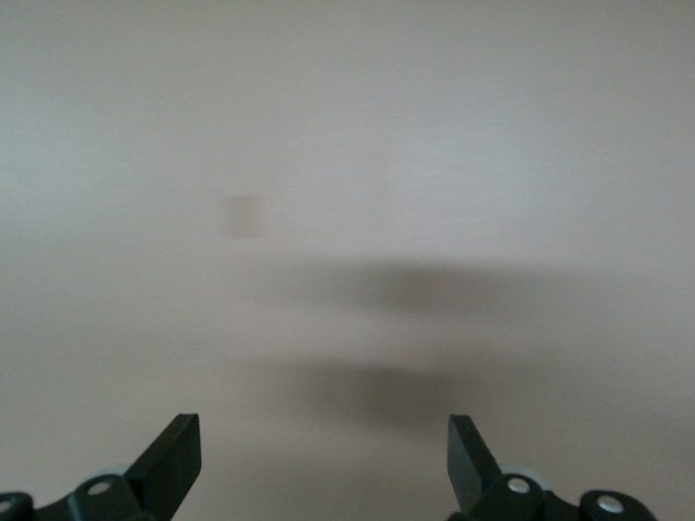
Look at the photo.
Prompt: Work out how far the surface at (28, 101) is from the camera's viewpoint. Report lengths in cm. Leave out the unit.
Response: 31.5

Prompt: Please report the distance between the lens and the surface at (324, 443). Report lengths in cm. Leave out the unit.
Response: 30.0

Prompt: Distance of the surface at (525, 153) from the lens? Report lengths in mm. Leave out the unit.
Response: 254

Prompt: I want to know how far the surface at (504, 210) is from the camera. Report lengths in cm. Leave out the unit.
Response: 26.0

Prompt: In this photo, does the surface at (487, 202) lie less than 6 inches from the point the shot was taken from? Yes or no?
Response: No

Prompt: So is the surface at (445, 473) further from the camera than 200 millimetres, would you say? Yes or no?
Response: Yes

